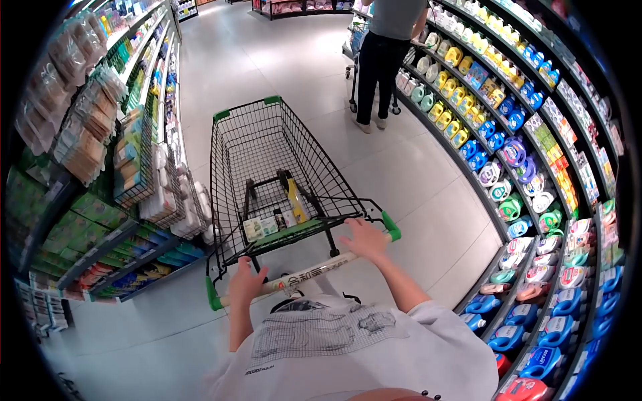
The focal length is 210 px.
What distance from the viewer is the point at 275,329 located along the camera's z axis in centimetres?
26.3

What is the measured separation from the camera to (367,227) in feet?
1.66

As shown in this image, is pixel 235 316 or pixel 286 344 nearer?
pixel 286 344

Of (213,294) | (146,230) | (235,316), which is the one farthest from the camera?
(146,230)

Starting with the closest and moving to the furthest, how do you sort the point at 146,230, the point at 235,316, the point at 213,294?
the point at 235,316, the point at 213,294, the point at 146,230

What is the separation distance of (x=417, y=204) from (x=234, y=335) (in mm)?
1684

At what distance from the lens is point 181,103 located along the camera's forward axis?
6.476ft

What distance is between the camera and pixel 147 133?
53.7cm

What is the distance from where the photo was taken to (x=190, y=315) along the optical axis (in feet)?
3.94

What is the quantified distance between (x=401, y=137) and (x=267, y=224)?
166.3cm

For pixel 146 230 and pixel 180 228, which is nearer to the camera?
pixel 146 230

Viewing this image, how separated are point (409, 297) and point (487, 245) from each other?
6.403 ft

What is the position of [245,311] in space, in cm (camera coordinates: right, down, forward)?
(-15.5, 22.8, 36.5)

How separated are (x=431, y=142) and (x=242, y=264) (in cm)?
223.7

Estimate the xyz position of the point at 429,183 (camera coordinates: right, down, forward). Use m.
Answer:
(1.028, -0.171, 1.743)

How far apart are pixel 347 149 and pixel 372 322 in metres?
1.62

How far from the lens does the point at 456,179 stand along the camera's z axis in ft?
6.00

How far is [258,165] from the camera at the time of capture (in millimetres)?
1111

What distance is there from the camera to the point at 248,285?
399mm

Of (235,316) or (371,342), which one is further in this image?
(235,316)

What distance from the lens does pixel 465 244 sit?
152.0 centimetres

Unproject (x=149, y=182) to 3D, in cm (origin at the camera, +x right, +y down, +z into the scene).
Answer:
(-54.4, -6.3, 48.6)

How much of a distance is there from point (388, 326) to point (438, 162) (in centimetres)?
207.1
